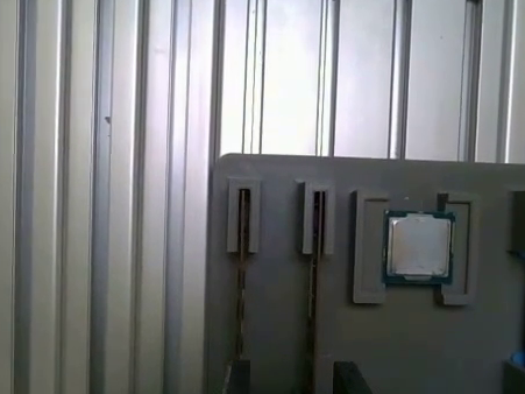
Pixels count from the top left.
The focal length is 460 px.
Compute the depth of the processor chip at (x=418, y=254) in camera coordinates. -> The camera is 232 mm from the processor chip at (x=418, y=254).
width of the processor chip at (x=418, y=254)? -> My estimate is 35 mm.
